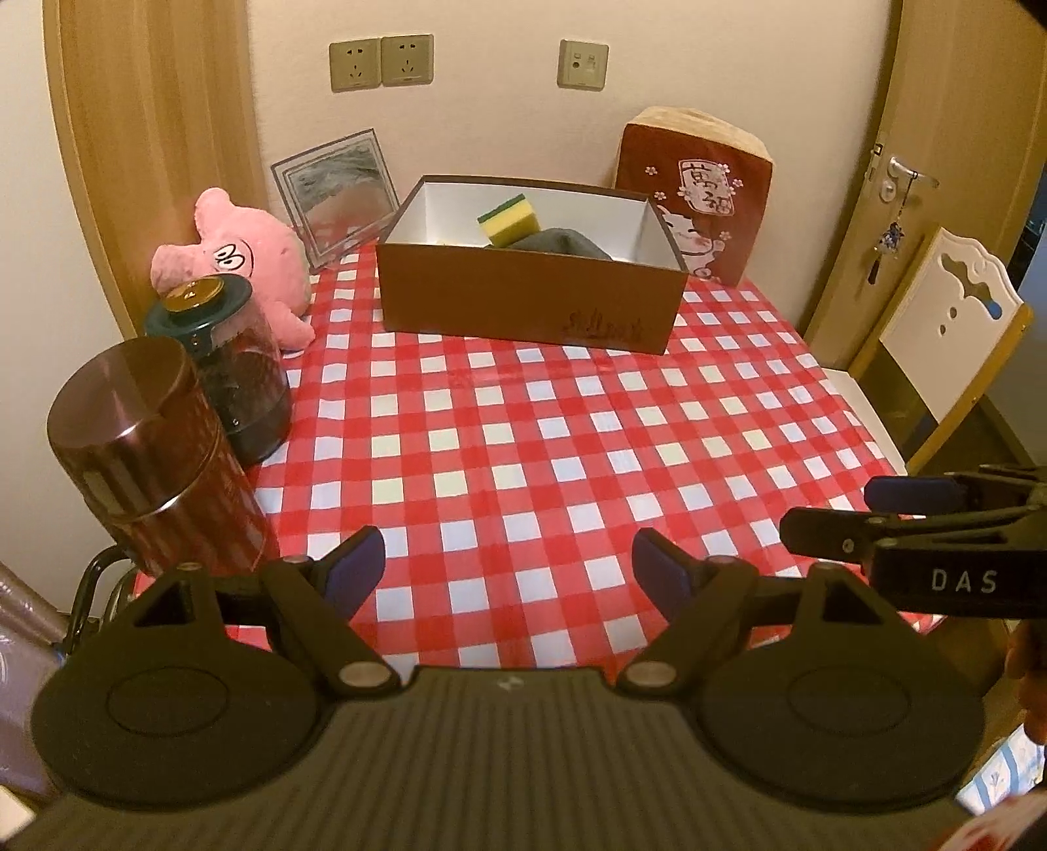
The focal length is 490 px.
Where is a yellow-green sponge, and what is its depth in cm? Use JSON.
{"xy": [509, 220], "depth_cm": 59.5}
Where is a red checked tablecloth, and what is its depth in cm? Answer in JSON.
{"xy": [557, 452], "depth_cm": 45.7}
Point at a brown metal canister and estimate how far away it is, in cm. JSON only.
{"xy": [151, 459], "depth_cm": 20.8}
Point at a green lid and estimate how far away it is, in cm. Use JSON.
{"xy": [231, 301], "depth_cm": 34.5}
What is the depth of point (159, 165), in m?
0.365
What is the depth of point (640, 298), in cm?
51.4
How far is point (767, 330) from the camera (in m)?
0.623
